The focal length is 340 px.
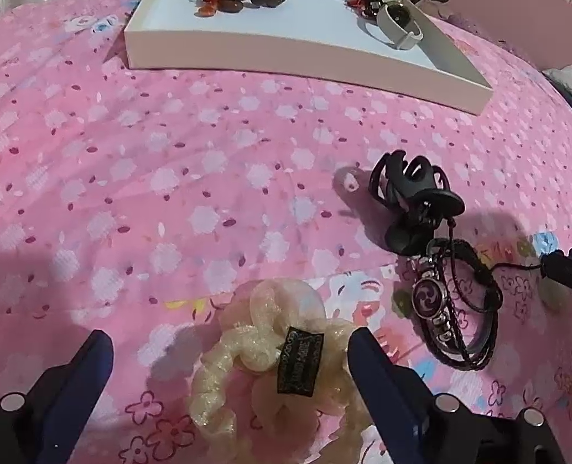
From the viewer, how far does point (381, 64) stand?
24.8cm

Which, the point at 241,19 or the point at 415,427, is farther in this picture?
the point at 241,19

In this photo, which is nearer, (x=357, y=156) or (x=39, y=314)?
(x=39, y=314)

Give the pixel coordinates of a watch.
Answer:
(398, 22)

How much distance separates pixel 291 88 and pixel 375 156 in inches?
3.31

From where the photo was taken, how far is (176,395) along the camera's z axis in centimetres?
12.0

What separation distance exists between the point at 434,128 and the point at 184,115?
199 mm

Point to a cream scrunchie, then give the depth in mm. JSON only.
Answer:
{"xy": [273, 401], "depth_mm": 122}

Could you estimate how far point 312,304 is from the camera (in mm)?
145

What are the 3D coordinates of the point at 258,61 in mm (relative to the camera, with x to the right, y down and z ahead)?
(-17, -130, 239)

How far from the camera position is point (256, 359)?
0.12 metres

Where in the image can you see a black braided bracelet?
(458, 304)

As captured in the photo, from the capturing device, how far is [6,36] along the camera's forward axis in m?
0.23

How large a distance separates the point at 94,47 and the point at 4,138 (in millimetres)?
120

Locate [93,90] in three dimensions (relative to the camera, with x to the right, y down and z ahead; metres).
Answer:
(-0.131, -0.103, 0.198)

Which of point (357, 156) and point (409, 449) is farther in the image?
point (357, 156)

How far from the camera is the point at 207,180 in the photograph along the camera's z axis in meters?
0.18

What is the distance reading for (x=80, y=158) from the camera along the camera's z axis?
171 mm

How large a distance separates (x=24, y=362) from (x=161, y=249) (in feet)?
0.28

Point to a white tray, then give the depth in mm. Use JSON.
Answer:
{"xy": [284, 50], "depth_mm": 232}

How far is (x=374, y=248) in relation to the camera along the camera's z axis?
181 millimetres
